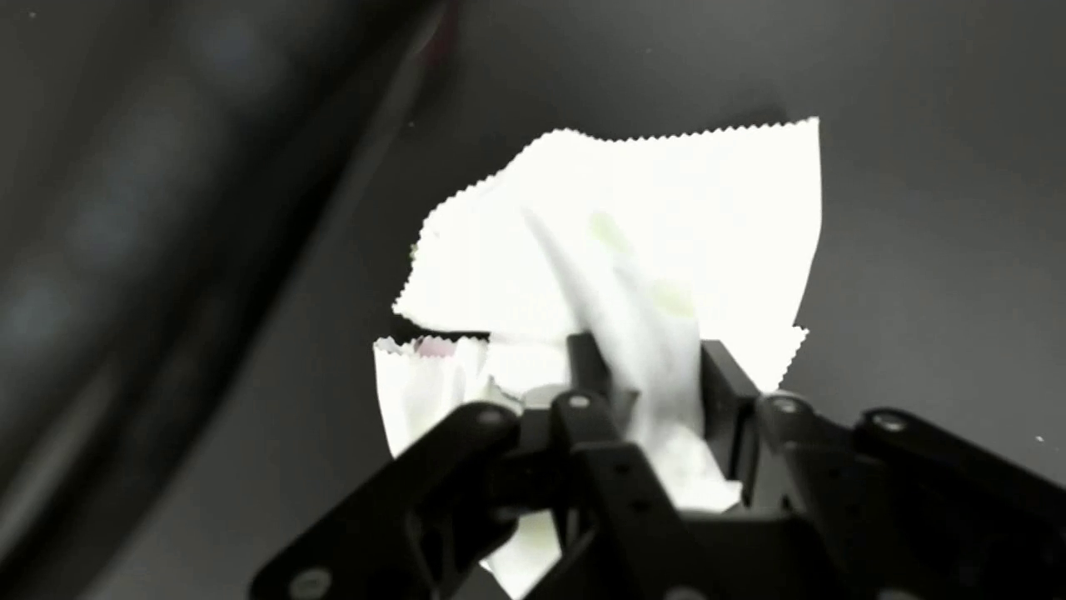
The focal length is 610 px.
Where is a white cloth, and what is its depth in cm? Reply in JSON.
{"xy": [638, 240], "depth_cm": 17.5}
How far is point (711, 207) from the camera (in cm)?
17.9
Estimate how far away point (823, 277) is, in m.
0.201
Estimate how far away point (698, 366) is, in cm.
16.1
